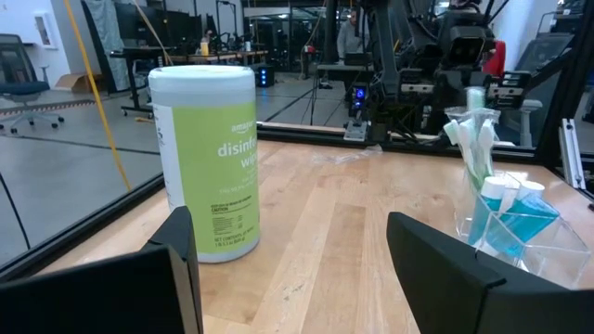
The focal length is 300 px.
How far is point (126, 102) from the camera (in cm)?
530.9
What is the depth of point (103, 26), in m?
4.73
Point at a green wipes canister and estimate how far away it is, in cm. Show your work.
Pixel: (205, 167)
Edge pixels: (162, 165), (256, 161)
Size in the image = √((256 - 162)² + (165 - 161)²) = 94 px
Actual size ≈ 10.1 cm
Depth = focal length × actual size / size in the image = 300 × 10.1 / 94 = 32.2 cm
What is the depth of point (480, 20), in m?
0.46
